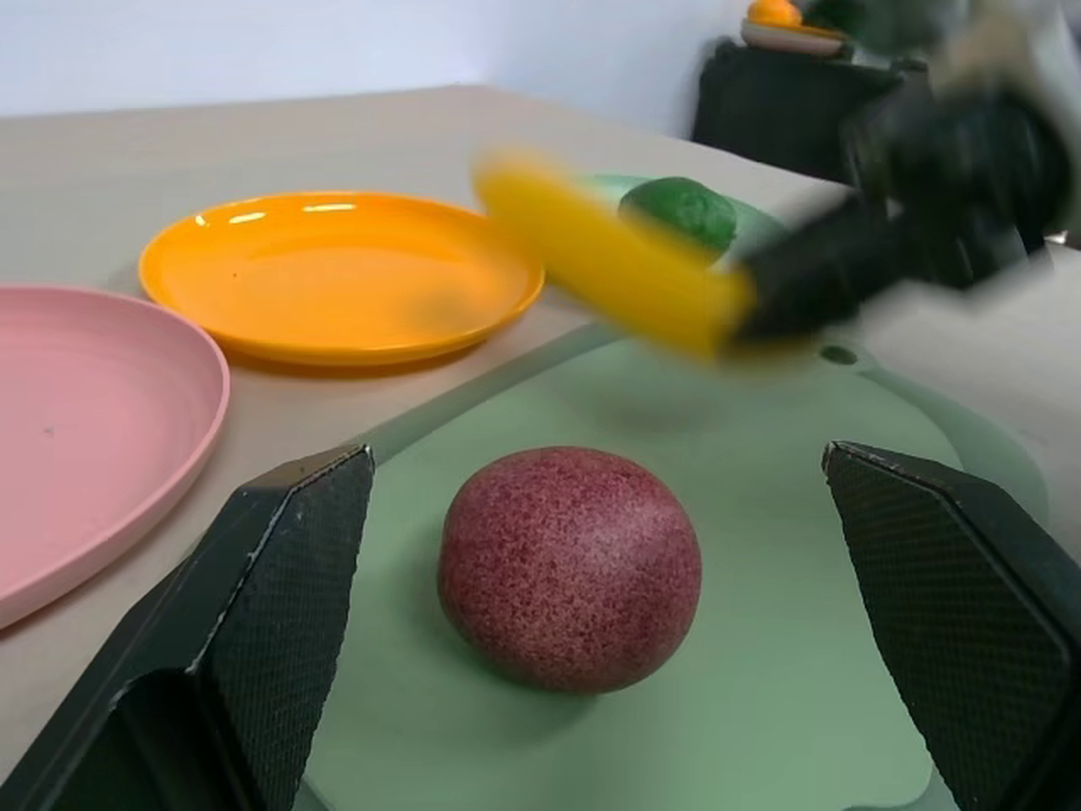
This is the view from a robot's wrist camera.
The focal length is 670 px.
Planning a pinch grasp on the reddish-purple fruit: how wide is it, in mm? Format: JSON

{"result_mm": 62}

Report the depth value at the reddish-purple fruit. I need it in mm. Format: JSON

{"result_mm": 142}

